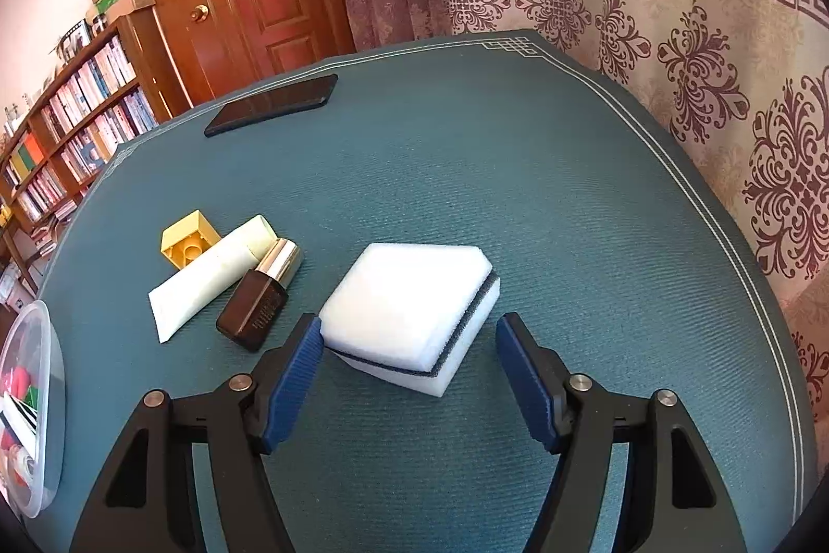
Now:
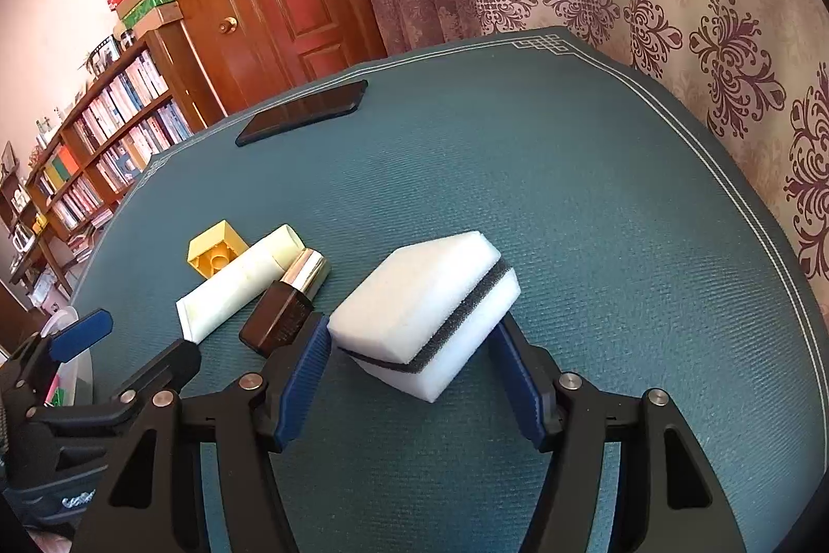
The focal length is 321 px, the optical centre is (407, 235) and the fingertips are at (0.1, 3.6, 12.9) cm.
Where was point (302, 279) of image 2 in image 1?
[277, 268]
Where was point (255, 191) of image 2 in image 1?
[225, 182]
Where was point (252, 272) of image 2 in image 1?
[227, 261]
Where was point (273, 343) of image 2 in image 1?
[251, 332]
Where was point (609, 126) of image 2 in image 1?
[574, 128]
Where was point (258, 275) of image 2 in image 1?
[233, 264]
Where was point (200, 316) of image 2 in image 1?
[175, 306]
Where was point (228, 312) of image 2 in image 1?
[203, 301]
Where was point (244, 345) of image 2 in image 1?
[221, 333]
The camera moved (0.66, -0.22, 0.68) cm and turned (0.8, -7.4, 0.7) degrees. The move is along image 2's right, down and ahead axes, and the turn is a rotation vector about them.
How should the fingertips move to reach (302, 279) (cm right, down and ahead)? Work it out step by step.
Match in image 1: (277, 268)
Lens distortion: too large to triangulate
Depth by eye: about 15.0 cm
Right of the camera: about -5.1 cm
Down from the camera: about 2.2 cm
From the fingertips = (right, down, depth) - fingertips = (-5.1, 2.2, 15.0) - (0.1, 3.6, 12.9) = (-5.2, -1.4, 2.1) cm
If I closed now, would that point be between the fingertips? no
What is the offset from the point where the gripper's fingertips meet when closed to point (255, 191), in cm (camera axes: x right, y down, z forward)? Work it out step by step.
Match in image 1: (225, 182)
Lens distortion: too large to triangulate
Depth by eye: about 25.3 cm
Right of the camera: about -13.1 cm
Down from the camera: about -3.8 cm
From the fingertips = (right, down, depth) - fingertips = (-13.1, -3.8, 25.3) - (0.1, 3.6, 12.9) = (-13.2, -7.4, 12.4) cm
If I closed now, would that point be between the fingertips? no
